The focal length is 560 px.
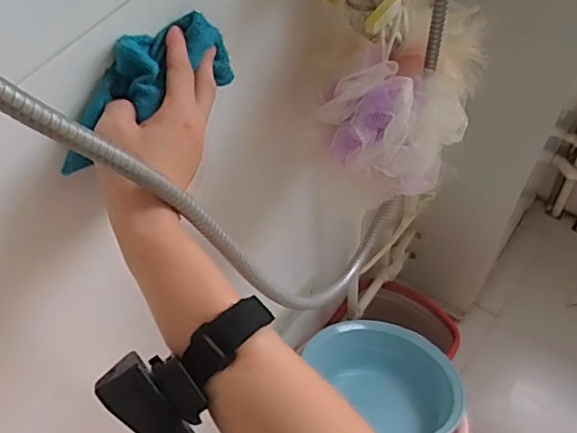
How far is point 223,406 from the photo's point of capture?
31.5 cm

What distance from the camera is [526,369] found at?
4.336 feet

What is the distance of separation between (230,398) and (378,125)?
29.0 centimetres

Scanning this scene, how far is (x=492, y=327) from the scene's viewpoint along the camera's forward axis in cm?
140.8

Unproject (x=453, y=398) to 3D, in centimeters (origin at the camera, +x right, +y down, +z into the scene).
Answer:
(26.8, 29.5, 90.3)

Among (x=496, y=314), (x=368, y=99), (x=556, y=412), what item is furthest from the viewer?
(x=496, y=314)

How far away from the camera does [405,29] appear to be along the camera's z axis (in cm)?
54.6

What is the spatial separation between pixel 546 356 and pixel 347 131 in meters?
1.052

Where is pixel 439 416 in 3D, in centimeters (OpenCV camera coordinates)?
(24.8, 32.8, 91.1)

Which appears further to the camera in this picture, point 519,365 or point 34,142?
point 519,365

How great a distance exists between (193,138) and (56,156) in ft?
0.307

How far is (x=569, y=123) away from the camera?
133.2 cm

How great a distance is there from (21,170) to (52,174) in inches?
0.85

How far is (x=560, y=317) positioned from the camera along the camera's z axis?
1513 millimetres

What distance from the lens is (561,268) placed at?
1.521 meters

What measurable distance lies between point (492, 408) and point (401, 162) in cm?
103.9

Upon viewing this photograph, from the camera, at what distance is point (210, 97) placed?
405 mm

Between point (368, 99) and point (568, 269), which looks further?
point (568, 269)

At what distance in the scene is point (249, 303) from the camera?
34.6 cm

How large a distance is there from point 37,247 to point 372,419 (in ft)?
2.380

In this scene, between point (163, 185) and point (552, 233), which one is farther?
point (552, 233)

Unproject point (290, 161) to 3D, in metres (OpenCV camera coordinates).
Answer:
(0.002, -0.062, 0.632)

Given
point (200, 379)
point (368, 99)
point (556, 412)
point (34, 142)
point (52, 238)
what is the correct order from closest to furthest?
1. point (200, 379)
2. point (34, 142)
3. point (52, 238)
4. point (368, 99)
5. point (556, 412)
